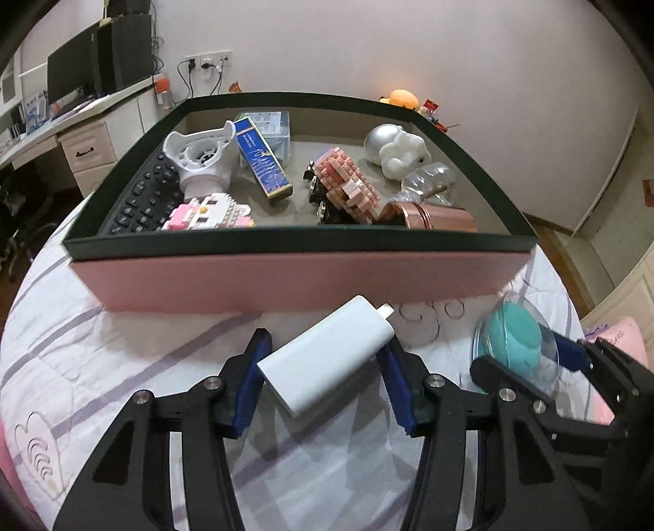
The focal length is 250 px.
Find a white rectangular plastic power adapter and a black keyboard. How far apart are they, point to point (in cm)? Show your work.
White rectangular plastic power adapter: pixel (327, 355), depth ≈ 8.3 cm
Black keyboard: pixel (139, 200), depth ≈ 13.2 cm
Gap across the image ≈ 14.4 cm
Depth gap = 13.2 - 8.3 = 4.9 cm
Straight-line distance = sqrt(gap across the image^2 + depth gap^2) = sqrt(14.4^2 + 4.9^2) = 15.2 cm
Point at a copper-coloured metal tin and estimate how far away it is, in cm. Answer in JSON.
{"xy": [433, 214], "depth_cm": 12.6}
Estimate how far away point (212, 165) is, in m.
0.15
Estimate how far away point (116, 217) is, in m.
0.11
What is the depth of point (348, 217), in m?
0.16
